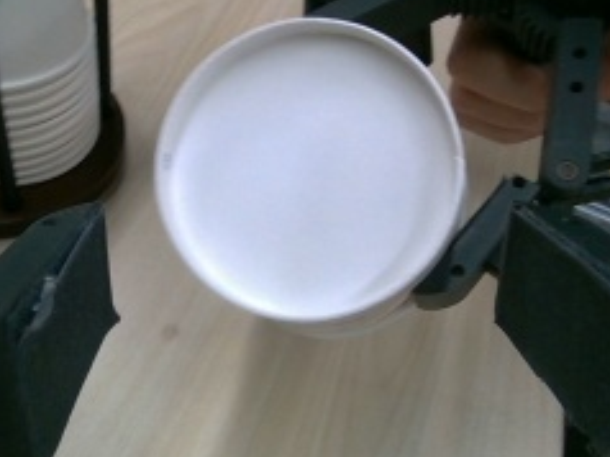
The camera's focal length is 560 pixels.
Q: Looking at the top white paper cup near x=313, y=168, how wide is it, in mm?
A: 54 mm
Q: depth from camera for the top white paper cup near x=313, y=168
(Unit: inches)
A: 3.9 in
